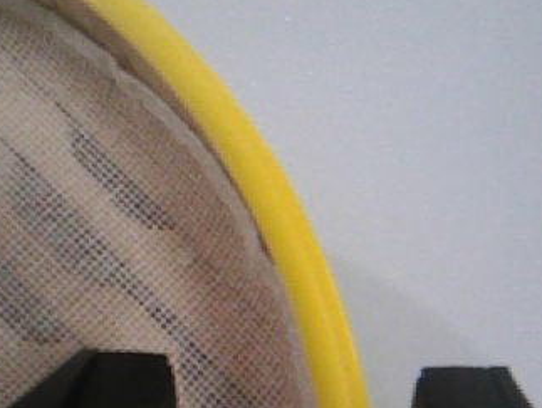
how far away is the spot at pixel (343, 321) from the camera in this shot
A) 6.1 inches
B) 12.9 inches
A

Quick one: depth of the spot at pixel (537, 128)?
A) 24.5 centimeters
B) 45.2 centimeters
A

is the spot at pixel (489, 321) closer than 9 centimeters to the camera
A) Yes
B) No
B

